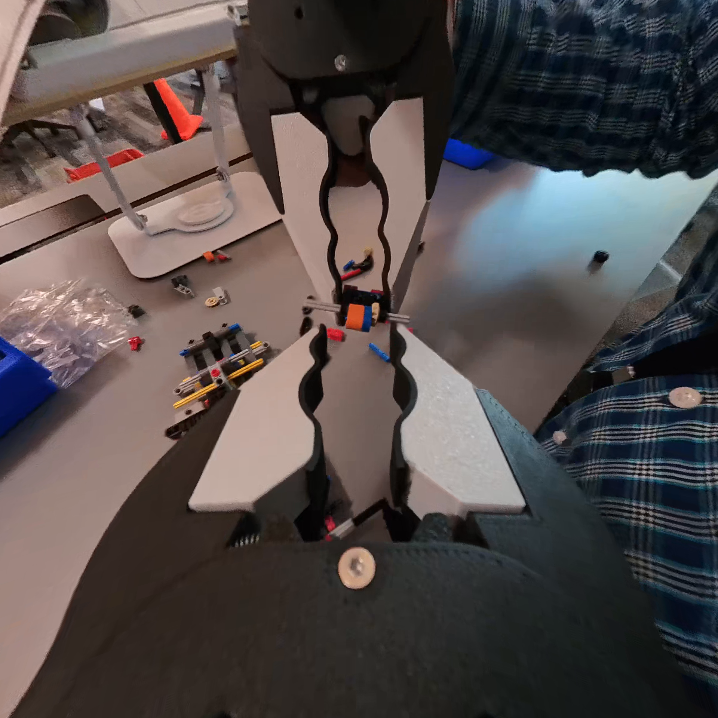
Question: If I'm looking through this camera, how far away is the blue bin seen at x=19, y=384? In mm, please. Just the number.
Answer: 227

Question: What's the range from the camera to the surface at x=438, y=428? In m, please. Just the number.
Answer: 0.080

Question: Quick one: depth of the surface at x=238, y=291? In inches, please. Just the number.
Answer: 12.8

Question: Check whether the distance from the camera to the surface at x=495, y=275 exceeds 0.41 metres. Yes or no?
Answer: no

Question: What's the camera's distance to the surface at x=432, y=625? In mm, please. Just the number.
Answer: 43

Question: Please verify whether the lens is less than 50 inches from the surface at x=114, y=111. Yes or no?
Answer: no

